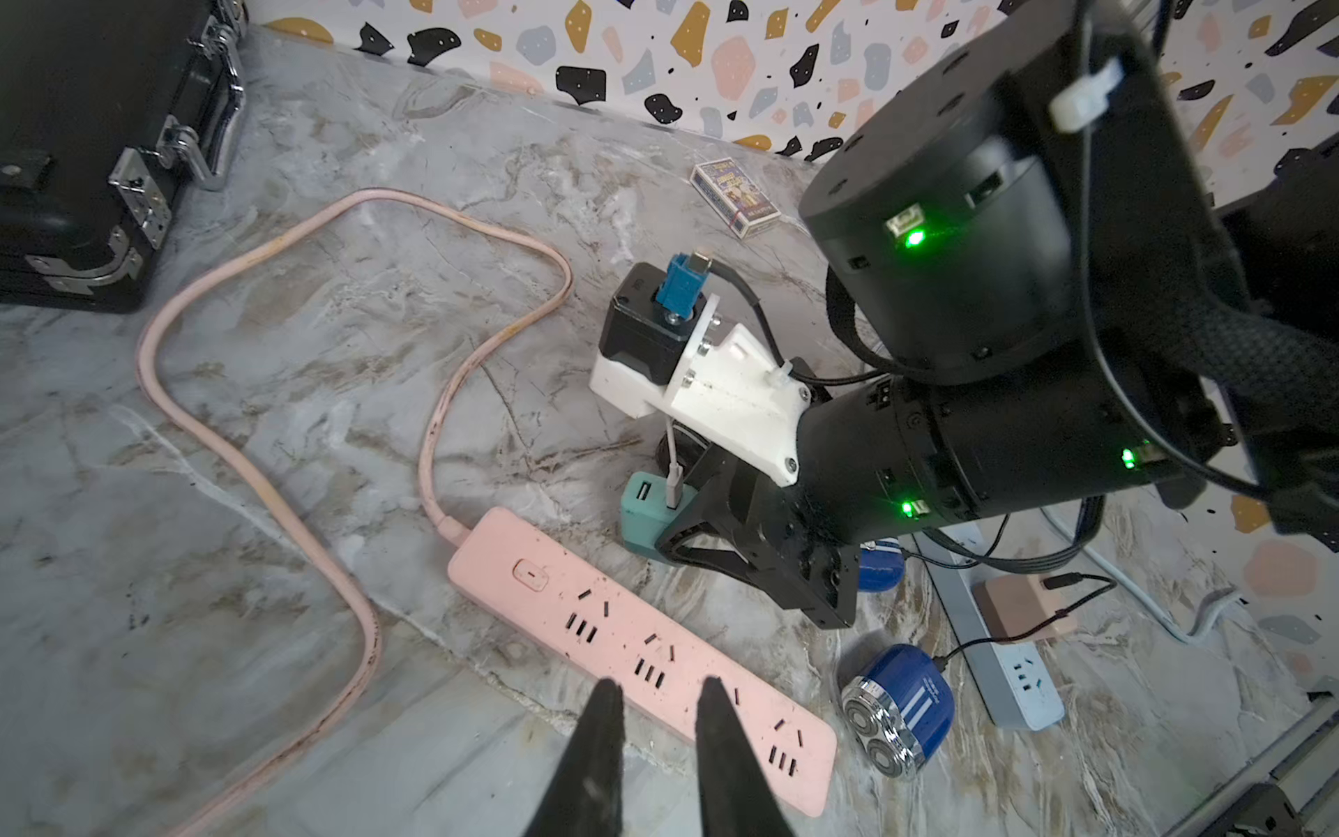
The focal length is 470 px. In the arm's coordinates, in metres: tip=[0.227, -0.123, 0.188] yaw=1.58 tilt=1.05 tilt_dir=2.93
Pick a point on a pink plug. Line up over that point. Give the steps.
Pink plug: pixel (1021, 602)
Going straight down, the gripper lands at: (535, 723)
Error right in the picture ≈ 0.304 m
Error up in the picture ≈ 0.065 m
Picture right, in the arm's axes = (cos(yaw), sin(yaw)) = (cos(1.58), sin(1.58)) = (-0.009, 1.000)
Picture up, in the arm's axes = (-sin(yaw), cos(yaw)) = (-1.000, -0.009)
Move = error right × picture right + error up × picture up = 0.304 × (-0.009, 1.000) + 0.065 × (-1.000, -0.009) = (-0.068, 0.303) m
New position = tip + move = (0.227, -0.123) + (-0.068, 0.303) = (0.159, 0.180) m
Distance to move = √((-0.068)² + 0.303²) = 0.311 m
Lined up before moving (within 0.02 m)? 0.311 ≥ 0.02, so no
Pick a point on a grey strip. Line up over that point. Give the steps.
Grey strip: pixel (1030, 695)
Going straight down, the gripper lands at: (535, 723)
Error right in the picture ≈ 0.328 m
Error up in the picture ≈ 0.016 m
Picture right, in the arm's axes = (cos(yaw), sin(yaw)) = (cos(1.58), sin(1.58)) = (-0.009, 1.000)
Picture up, in the arm's axes = (-sin(yaw), cos(yaw)) = (-1.000, -0.009)
Move = error right × picture right + error up × picture up = 0.328 × (-0.009, 1.000) + 0.016 × (-1.000, -0.009) = (-0.019, 0.328) m
New position = tip + move = (0.227, -0.123) + (-0.019, 0.328) = (0.208, 0.205) m
Distance to move = √((-0.019)² + 0.328²) = 0.329 m
Lined up before moving (within 0.02 m)? 0.329 ≥ 0.02, so no
